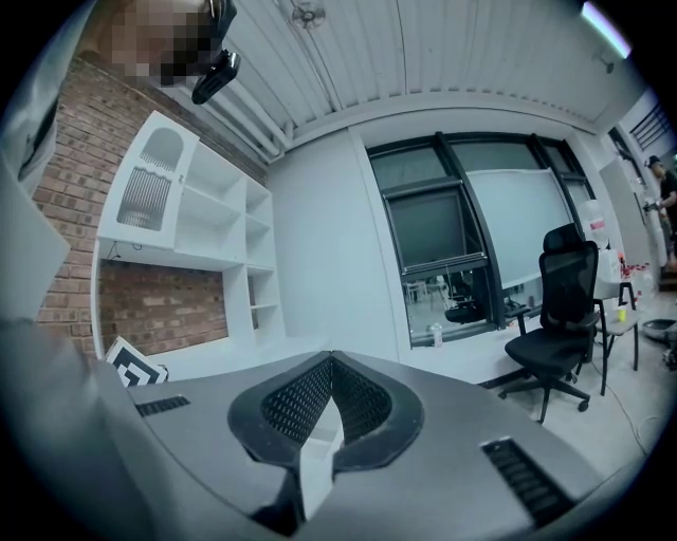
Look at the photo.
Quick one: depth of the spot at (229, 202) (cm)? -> about 87 cm
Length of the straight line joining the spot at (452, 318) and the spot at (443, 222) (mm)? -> about 907 mm
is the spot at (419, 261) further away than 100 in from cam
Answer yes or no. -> no
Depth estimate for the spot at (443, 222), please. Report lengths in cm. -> about 132 cm
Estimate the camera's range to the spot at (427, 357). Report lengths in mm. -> about 1059 mm
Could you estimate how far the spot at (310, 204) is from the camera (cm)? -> about 134 cm
